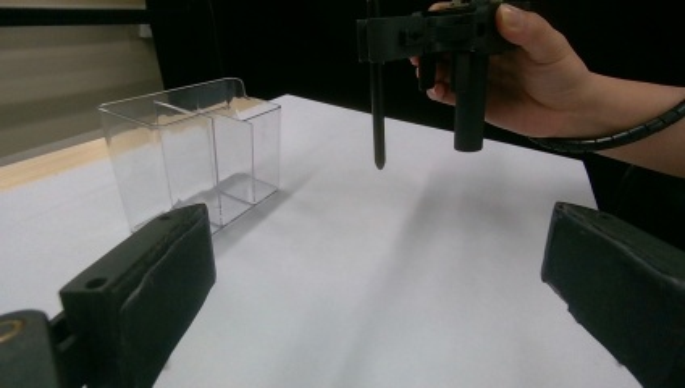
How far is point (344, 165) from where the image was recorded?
0.42 metres

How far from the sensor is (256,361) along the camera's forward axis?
0.19 metres

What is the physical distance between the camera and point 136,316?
0.06 m

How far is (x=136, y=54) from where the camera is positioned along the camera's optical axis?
5.195ft

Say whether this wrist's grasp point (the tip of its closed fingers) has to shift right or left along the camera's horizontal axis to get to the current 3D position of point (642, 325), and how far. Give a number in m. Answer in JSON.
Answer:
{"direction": "right", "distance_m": 0.039}

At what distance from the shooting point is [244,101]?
32.7 centimetres

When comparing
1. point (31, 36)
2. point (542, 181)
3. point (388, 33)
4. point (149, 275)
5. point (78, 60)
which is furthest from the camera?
point (78, 60)

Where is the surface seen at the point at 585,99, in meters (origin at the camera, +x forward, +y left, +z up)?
(0.266, -0.186, 0.072)

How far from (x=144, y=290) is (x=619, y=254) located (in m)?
0.09

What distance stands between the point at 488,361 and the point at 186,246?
0.645 ft

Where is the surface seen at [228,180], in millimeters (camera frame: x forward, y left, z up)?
(277, 90, 11)

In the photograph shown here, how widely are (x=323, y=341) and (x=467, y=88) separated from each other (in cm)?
19.4

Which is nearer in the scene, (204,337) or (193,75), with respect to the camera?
(204,337)

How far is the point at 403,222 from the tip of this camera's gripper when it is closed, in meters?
0.22

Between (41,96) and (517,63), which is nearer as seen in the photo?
(517,63)

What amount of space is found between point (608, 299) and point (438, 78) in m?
0.24

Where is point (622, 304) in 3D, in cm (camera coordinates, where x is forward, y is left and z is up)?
(6.1, -4.9, -1.9)

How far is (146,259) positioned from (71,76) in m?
1.73

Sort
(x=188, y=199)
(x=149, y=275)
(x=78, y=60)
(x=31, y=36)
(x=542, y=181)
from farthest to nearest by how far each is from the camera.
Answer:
1. (x=78, y=60)
2. (x=31, y=36)
3. (x=542, y=181)
4. (x=188, y=199)
5. (x=149, y=275)

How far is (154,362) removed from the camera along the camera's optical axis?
0.07 metres

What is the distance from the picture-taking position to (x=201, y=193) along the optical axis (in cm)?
25.5

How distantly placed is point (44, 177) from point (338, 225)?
1.058 ft

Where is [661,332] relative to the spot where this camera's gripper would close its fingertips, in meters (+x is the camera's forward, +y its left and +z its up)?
(-0.059, -0.040, -0.014)

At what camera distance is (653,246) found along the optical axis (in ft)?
0.20

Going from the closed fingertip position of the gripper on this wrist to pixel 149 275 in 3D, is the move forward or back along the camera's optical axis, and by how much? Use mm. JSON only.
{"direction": "back", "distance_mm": 48}

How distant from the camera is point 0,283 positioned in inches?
8.65

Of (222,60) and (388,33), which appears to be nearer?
(388,33)
